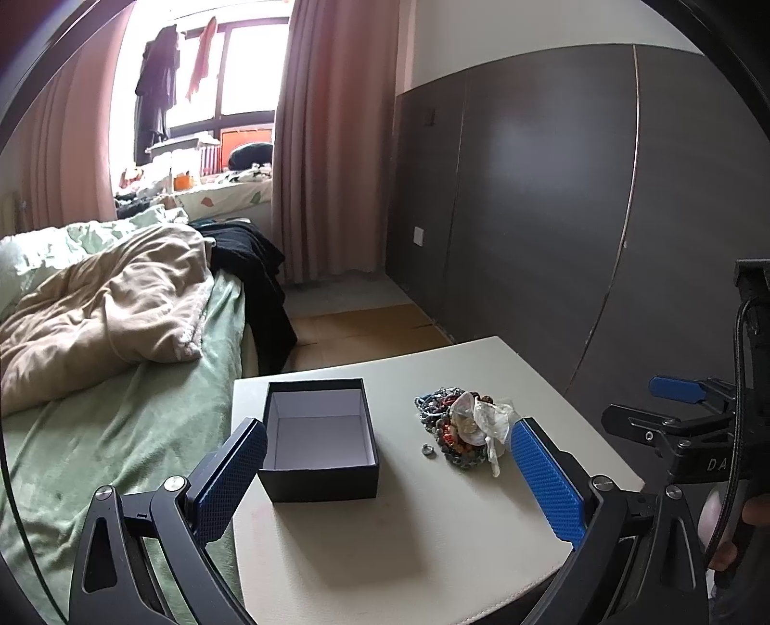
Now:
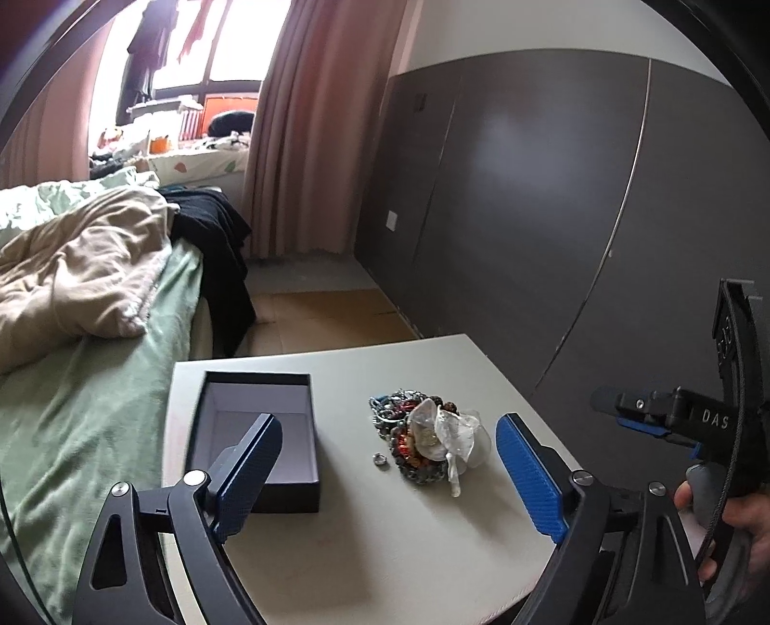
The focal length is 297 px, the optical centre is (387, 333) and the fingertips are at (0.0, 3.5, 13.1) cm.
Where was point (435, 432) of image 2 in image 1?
[474, 420]
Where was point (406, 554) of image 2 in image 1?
[455, 529]
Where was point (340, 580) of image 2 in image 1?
[397, 556]
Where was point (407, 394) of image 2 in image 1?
[448, 391]
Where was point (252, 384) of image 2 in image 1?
[311, 391]
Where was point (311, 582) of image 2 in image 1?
[371, 559]
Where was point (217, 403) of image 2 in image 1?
[279, 411]
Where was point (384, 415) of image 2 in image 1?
[429, 410]
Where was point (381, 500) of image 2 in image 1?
[430, 485]
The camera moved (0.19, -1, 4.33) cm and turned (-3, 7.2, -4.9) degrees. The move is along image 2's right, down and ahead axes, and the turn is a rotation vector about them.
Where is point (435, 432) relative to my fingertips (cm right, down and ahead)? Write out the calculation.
In image 1: (474, 420)
Lens distortion: small
With the camera's turn undone = (474, 420) rotated by (3, -7.2, 4.9) degrees = (427, 407)
Shift in y = 407 - 432 = -25 px
Pixels from centre = 407 - 333 = 74 px
Depth = (focal length * move down - pixels from centre * move ahead) / shift = (297 * (-1) - 74 * 4.33) / (-25) = (-297 - 320.42) / (-25) = -617.42 / (-25) = 24.7 cm
Right of the camera ~ 4.2 cm
Down from the camera ~ 8.6 cm
Offset = (right, down, depth) - fingertips = (4.2, 8.6, 24.7) - (0.0, 3.5, 13.1) = (4.2, 5.1, 11.6) cm
Between the fingers? no
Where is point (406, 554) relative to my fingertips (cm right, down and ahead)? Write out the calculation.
In image 1: (455, 529)
Lens distortion: too large to triangulate
Estimated depth ~ 19.3 cm
Right of the camera ~ 1.6 cm
Down from the camera ~ 18.0 cm
Offset = (right, down, depth) - fingertips = (1.6, 18.0, 19.3) - (0.0, 3.5, 13.1) = (1.6, 14.5, 6.2) cm
Between the fingers? no
